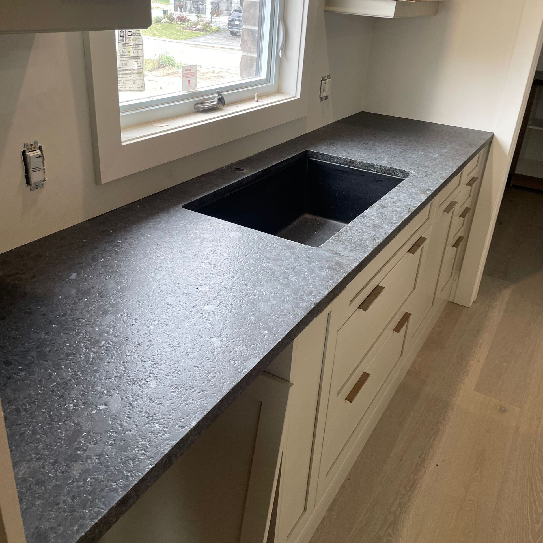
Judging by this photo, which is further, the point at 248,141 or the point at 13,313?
the point at 248,141

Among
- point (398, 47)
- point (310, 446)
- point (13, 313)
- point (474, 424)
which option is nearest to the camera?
point (13, 313)

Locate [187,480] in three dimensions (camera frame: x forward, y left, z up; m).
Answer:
(1.08, 0.17, -0.43)

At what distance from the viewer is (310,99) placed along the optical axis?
6.88 ft

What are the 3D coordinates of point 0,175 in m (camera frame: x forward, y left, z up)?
(1.04, 0.54, 0.19)

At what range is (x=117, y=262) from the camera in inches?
44.1

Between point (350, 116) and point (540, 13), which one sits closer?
point (540, 13)

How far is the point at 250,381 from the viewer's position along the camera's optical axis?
827 millimetres

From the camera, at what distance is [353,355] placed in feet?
4.68

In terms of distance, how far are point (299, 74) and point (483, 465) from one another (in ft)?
5.03

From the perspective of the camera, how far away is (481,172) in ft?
7.97

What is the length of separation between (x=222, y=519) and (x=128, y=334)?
49 centimetres

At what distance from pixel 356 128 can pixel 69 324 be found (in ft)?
5.63

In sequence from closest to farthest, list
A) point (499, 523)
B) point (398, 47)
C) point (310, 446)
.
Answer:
point (310, 446), point (499, 523), point (398, 47)

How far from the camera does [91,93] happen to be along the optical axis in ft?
3.82

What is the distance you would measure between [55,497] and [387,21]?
2452mm

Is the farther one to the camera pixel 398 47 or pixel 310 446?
pixel 398 47

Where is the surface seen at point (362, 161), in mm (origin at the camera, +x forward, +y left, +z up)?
(1837, -320, 388)

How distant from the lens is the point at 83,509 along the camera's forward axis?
59 centimetres

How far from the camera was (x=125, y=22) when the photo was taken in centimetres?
68

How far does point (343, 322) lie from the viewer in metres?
1.27

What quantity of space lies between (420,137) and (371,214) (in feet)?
3.23

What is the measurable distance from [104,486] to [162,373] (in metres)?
0.21
